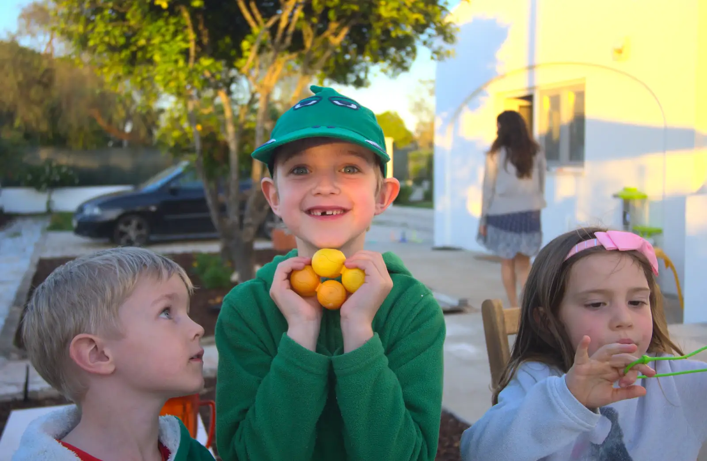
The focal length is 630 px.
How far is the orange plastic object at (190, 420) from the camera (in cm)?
217.4
